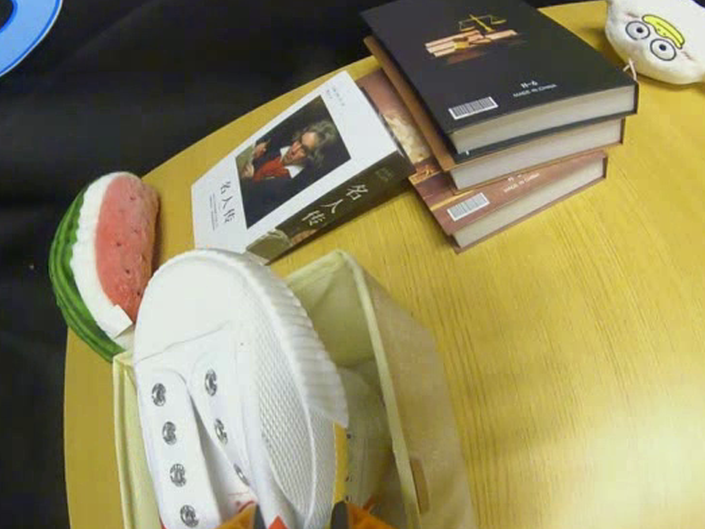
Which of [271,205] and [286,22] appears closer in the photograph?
[271,205]

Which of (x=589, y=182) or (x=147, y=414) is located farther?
(x=589, y=182)

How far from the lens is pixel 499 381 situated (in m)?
0.33

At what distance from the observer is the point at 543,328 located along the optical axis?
13.27 inches

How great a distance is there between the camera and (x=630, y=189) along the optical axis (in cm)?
35.6

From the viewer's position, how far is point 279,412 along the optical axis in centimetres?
13.0

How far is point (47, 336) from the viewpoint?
0.94 meters

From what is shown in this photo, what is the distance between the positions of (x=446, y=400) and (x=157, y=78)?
0.70 meters

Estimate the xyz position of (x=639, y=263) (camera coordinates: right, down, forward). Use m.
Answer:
(0.247, -0.013, 0.325)

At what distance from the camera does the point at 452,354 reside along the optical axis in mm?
361

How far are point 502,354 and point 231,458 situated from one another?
26.5 centimetres

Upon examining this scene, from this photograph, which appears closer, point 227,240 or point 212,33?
point 227,240

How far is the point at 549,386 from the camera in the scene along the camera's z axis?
1.027ft

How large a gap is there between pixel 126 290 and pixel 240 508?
0.44 meters

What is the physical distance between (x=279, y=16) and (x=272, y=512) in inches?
29.15

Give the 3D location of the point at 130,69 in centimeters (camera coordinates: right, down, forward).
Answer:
(-34.4, -38.8, 59.7)

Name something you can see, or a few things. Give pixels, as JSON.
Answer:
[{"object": "open storage box", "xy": [419, 401]}]

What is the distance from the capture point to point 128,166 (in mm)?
760
